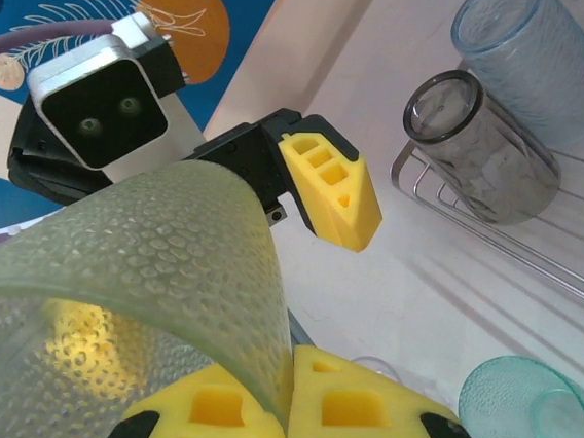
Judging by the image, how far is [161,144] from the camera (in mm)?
194

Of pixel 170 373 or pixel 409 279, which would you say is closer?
pixel 170 373

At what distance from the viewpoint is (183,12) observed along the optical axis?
651 millimetres

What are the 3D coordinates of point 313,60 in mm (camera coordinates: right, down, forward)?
(41, -310, 788)

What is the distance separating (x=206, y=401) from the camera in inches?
2.72

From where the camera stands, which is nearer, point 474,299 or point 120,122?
point 120,122

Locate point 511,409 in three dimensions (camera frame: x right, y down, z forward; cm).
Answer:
(14.2, 12.3, 26.1)

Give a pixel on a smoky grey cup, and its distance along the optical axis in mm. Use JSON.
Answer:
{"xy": [480, 144], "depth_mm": 298}

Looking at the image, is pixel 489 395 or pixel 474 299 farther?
pixel 474 299

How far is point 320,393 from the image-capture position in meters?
0.070

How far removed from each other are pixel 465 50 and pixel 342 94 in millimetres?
385

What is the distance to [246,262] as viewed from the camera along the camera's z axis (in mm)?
86

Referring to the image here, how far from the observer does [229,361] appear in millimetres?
63

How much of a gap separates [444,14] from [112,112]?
1.790 ft

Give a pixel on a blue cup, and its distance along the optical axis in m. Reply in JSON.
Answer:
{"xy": [532, 46], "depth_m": 0.283}

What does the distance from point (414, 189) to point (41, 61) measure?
0.566 meters

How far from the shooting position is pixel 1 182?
2.055 ft

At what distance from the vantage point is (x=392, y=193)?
523 mm

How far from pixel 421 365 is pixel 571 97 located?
0.912 ft
